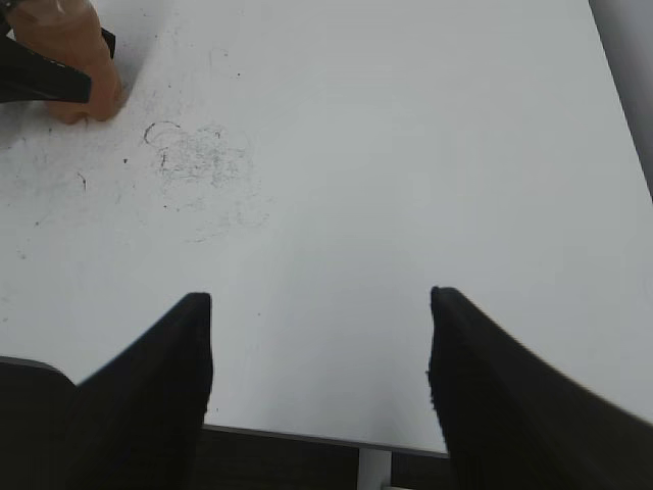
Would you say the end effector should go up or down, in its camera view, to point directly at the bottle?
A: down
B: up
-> B
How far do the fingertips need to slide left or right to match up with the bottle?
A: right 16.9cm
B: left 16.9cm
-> B
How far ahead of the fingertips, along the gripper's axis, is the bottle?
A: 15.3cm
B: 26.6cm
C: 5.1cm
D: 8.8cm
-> B
